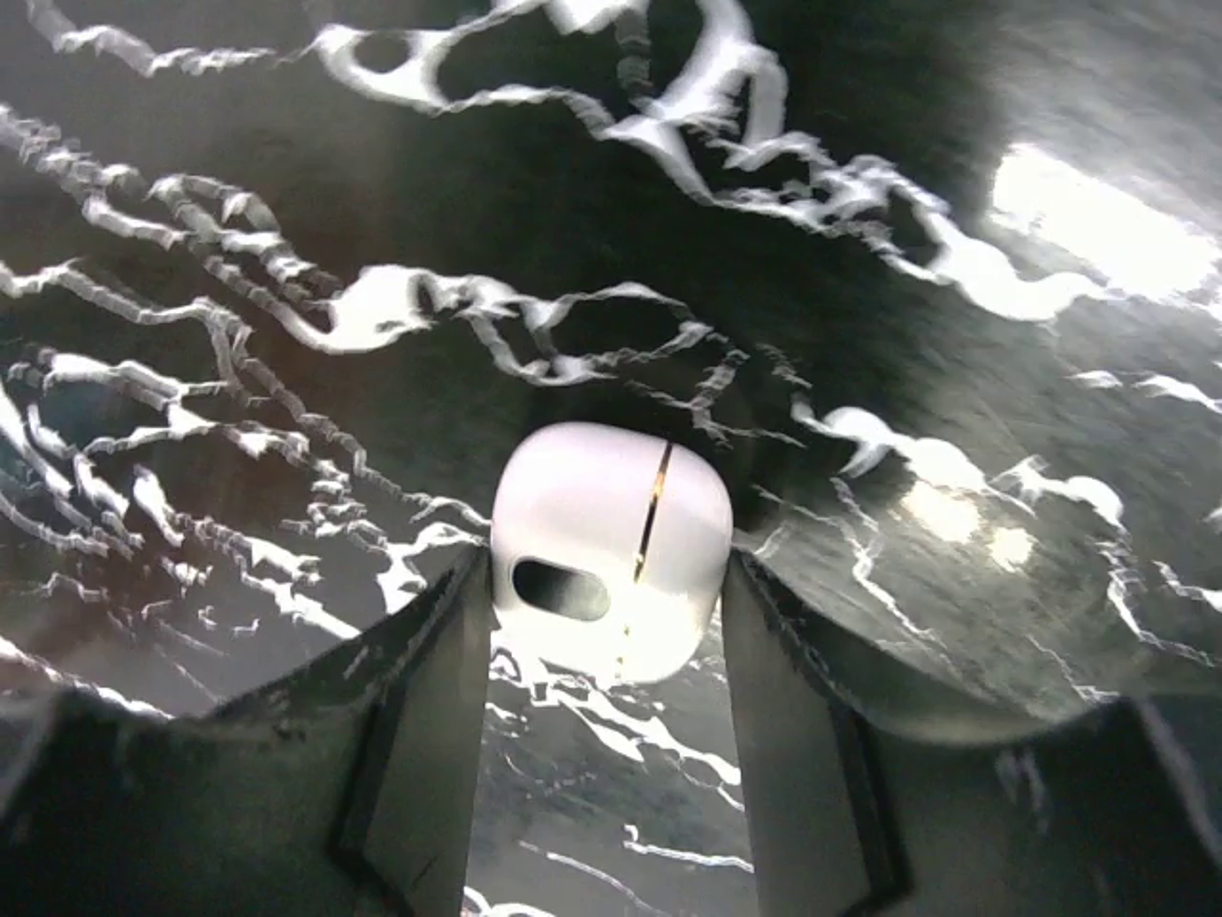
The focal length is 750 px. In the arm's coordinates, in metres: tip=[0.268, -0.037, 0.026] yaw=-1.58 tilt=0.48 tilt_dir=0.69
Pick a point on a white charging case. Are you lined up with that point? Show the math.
White charging case: pixel (613, 520)
Spot straight below the gripper: (609, 564)
Gap right in the image ≈ 0.005 m
Gap up in the image ≈ 0.017 m
Image right, in the arm's axes = (cos(yaw), sin(yaw)) = (cos(-1.58), sin(-1.58)) = (-0.009, -1.000)
Image up, in the arm's axes = (-sin(yaw), cos(yaw)) = (1.000, -0.009)
Move = gap right · image right + gap up · image up = 0.005 · (-0.009, -1.000) + 0.017 · (1.000, -0.009) = (0.017, -0.005) m
Goal = tip + move = (0.268, -0.037) + (0.017, -0.005) = (0.285, -0.042) m
Distance to move = √(0.017² + (-0.005)²) = 0.018 m
Lined up (within 0.02 m)? 0.018 < 0.02, so yes
